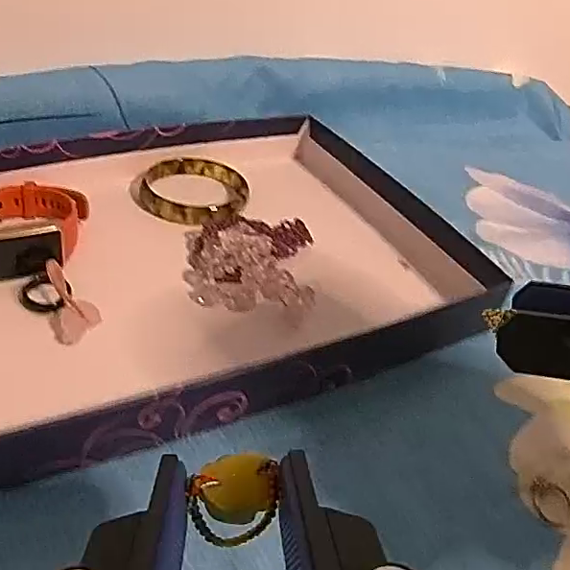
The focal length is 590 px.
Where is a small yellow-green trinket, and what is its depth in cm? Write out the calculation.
Position in the image: (236, 487)
Edges: (235, 454), (235, 524)
Size in pixels = 524 - 454 = 70 px
True size: about 1.5 cm
Distance = focal length * true size / size in pixels = 590 * 1.5 / 70 = 12.6 cm
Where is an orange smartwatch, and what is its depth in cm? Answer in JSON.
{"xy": [2, 231], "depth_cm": 24.4}
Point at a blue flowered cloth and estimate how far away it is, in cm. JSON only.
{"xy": [551, 496], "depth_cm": 20.3}
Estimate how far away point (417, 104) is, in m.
0.483
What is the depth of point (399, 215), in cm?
31.8
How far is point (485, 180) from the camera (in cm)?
40.9
